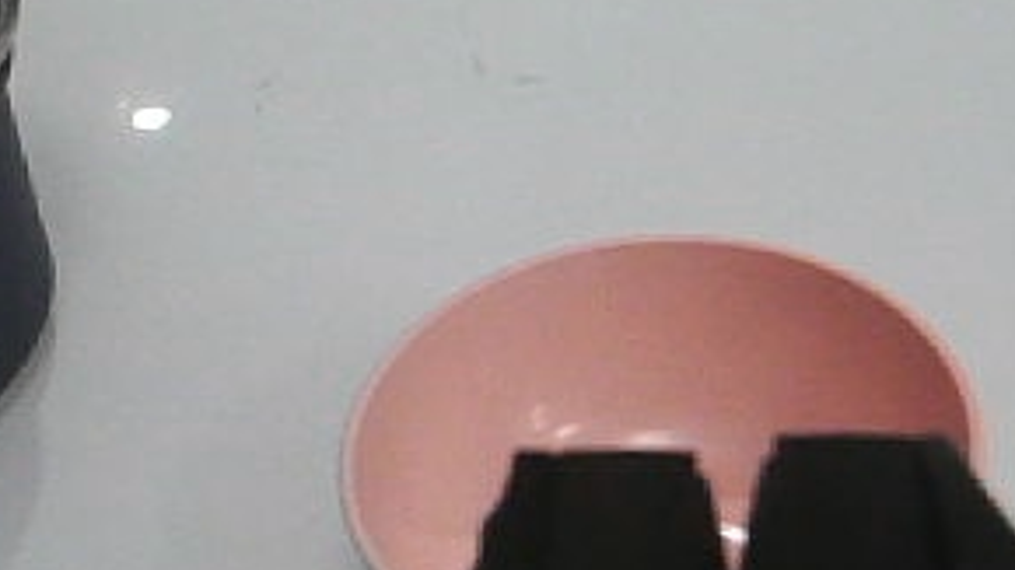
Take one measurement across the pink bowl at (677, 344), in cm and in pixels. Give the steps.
True size ≈ 13.3 cm
Edges: (346, 474), (937, 342)
Size in pixels = √((937 − 346)² + (474 − 342)²) = 606 px
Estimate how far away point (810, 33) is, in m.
0.62
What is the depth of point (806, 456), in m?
0.11
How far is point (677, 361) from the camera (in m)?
0.42
